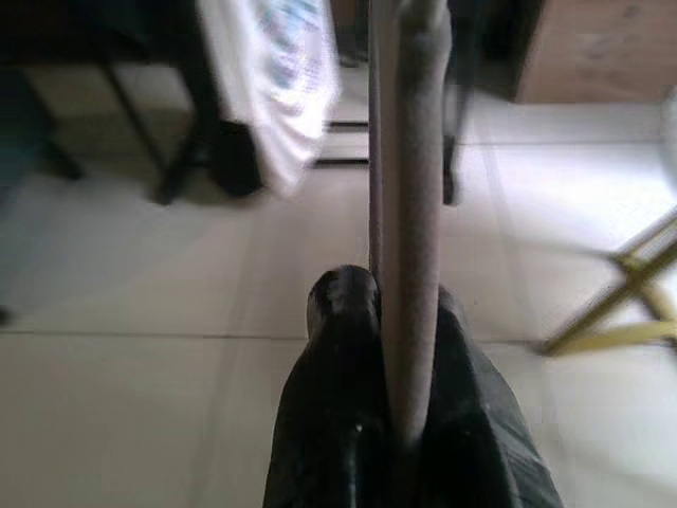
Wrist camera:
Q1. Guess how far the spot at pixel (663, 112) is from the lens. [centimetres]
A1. 109.4

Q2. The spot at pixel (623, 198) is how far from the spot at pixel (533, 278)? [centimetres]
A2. 31.0

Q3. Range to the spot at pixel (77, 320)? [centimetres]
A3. 85.8

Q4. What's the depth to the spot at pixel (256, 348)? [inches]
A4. 31.4

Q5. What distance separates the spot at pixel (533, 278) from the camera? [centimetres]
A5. 82.4

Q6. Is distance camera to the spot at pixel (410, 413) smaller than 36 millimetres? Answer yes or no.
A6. No

